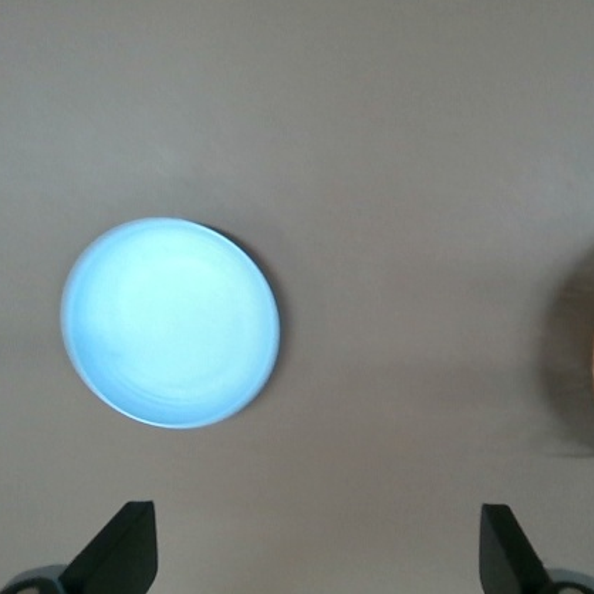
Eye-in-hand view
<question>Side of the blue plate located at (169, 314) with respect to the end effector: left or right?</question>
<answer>left</answer>
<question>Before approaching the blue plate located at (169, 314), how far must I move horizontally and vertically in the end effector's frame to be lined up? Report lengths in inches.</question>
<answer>left 6.6 inches; up 1.7 inches</answer>
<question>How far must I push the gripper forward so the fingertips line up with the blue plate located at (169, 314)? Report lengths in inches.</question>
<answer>14.6 inches</answer>
